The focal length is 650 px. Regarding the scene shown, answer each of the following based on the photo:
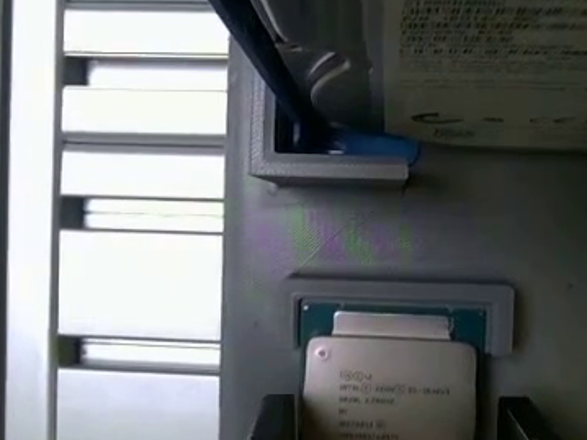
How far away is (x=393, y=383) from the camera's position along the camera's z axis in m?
0.151

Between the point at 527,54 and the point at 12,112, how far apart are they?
155 mm

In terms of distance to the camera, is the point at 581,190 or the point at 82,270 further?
the point at 82,270

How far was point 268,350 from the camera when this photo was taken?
16.9 cm

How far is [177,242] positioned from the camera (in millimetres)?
180

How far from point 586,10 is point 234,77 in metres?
0.122

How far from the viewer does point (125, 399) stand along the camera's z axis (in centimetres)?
18.2

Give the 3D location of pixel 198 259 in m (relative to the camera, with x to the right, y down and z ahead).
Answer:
(-0.026, 0.011, 0.179)

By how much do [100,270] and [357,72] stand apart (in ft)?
0.383

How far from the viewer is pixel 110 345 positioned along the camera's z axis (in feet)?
0.607

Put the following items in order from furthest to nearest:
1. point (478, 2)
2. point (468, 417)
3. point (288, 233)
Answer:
point (288, 233) > point (468, 417) > point (478, 2)

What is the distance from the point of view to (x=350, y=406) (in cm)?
15.2

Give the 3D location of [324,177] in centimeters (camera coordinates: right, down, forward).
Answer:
(0.6, -0.9, 13.1)

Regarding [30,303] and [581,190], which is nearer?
[581,190]

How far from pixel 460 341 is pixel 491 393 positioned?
0.86 inches

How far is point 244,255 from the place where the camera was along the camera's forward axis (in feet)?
0.561

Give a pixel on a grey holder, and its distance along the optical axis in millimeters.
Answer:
[496, 296], 151 millimeters

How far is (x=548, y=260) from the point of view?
160 millimetres

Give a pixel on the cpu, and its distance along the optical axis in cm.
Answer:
(389,404), 15.1 cm
